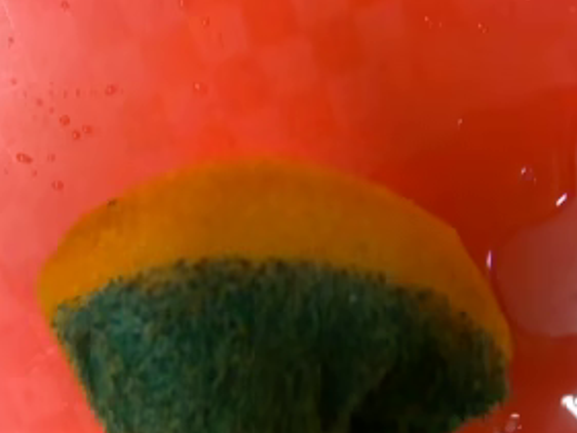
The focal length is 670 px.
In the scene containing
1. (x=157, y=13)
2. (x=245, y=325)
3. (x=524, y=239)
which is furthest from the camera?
(x=524, y=239)

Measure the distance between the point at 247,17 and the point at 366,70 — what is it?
0.032m

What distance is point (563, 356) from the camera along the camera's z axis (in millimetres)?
182

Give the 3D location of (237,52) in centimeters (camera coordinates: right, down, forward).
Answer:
(-1.2, -3.9, 15.9)

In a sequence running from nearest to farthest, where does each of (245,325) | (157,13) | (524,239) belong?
(245,325) < (157,13) < (524,239)

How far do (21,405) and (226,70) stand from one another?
96mm

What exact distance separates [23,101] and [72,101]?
11 mm

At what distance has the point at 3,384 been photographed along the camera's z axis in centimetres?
15.8

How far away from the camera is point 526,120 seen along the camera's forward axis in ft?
0.567

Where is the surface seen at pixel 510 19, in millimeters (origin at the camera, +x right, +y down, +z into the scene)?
(55, -49, 169)

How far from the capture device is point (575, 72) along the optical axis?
0.570ft

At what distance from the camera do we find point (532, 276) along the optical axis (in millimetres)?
178

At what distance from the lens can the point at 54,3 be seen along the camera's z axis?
5.96 inches

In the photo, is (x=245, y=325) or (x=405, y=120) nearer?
(x=245, y=325)

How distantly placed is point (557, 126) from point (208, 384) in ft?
0.452

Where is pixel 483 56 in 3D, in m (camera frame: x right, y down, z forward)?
(0.049, -0.040, 0.169)

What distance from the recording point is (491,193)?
0.570ft

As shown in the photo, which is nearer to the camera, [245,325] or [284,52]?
[245,325]

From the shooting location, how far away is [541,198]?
0.577 feet

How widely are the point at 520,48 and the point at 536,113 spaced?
0.017m

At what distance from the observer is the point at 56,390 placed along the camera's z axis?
16.1 centimetres
